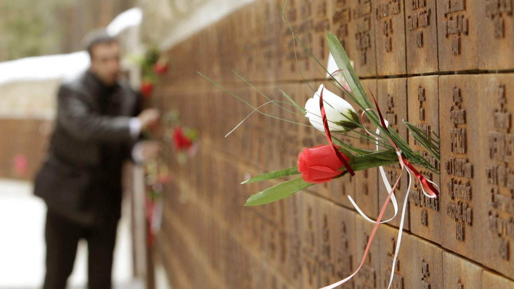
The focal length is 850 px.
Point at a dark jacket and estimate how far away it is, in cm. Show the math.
Pixel: (88, 150)
Edge pixels: (76, 221), (100, 82)
Size in the image = √((100 - 76)² + (221 - 82)²) = 141 px
Physical size ≈ 72.0 cm
Depth = focal length × physical size / size in the image = 850 × 72.0 / 141 = 434.0 cm
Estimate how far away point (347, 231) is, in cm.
182.9
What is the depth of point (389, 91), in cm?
157.1
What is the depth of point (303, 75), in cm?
203.2
